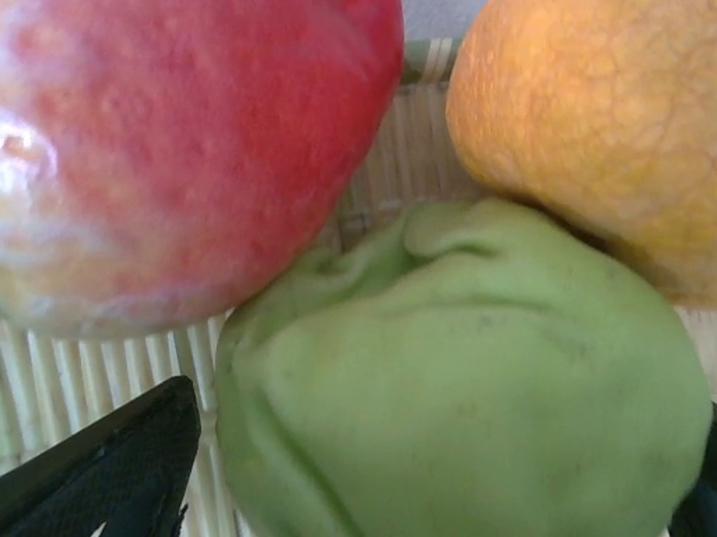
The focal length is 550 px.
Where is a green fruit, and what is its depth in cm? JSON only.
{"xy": [461, 381], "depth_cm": 6.0}
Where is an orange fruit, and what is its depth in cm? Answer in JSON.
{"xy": [664, 87], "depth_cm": 6.2}
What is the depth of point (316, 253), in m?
0.078
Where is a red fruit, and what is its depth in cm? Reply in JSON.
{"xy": [162, 101], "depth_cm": 5.4}
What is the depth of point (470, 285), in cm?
6.4
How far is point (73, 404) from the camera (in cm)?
10.0
